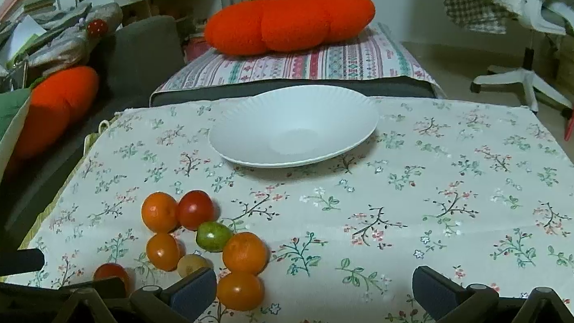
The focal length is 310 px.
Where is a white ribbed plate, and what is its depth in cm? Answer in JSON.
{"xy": [301, 124], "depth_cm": 42.2}
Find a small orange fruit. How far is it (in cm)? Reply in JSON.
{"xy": [245, 253], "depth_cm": 23.3}
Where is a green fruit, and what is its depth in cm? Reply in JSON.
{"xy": [213, 235], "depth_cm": 25.8}
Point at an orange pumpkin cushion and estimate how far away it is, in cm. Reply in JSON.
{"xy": [288, 21], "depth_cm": 46.7}
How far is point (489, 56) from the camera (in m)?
1.604
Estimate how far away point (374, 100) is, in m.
0.485
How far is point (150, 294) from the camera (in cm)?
8.0
